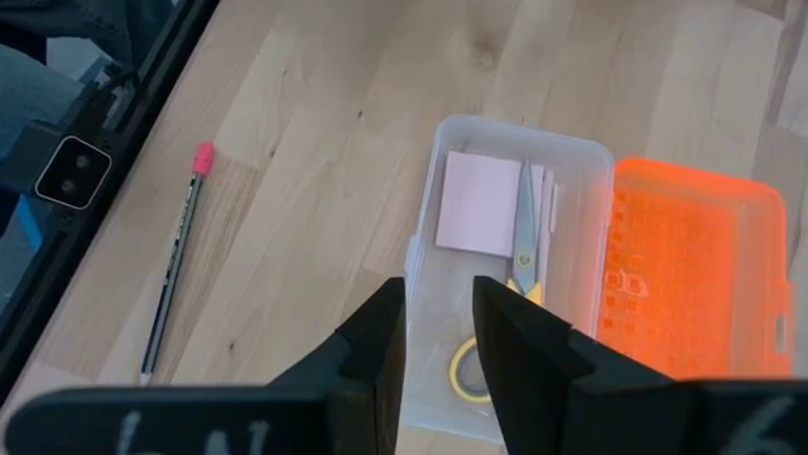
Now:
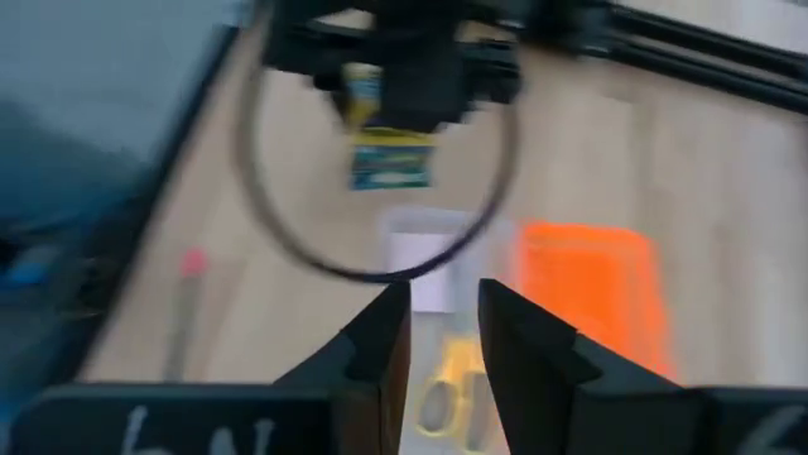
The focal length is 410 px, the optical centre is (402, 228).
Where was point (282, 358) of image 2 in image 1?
[300, 288]
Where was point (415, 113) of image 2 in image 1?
moved
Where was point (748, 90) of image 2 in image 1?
out of view
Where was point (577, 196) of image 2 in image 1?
[690, 129]
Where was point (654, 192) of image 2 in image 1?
[794, 134]
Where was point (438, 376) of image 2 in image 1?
hidden
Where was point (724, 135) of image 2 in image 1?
out of view
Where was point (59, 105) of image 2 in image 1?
out of view
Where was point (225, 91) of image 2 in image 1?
out of view
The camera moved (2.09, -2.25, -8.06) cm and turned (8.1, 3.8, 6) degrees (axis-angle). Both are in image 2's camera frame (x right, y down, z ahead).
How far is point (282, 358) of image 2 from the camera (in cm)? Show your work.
Match in image 1: (300, 288)
Lens distortion: small
With the camera's turn undone = (300, 288) rotated by (-8.1, -3.8, -6) degrees = (277, 363)
Shift in x = 277 − 282 = -5 px, too small to triangulate
Depth by eye ≈ 36.7 cm
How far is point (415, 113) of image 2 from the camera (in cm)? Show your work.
Match in image 1: it moved, so can't triangulate
Depth by eye ≈ 23.2 cm
